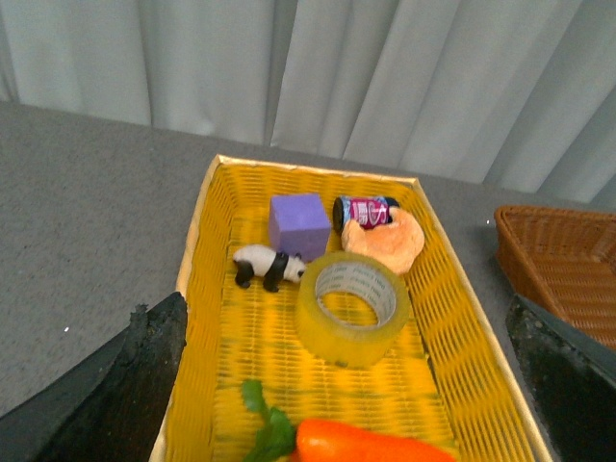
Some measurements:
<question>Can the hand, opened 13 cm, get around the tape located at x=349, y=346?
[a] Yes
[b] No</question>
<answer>[a]</answer>
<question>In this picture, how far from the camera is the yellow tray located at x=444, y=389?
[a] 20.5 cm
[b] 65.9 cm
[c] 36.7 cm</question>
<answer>[c]</answer>
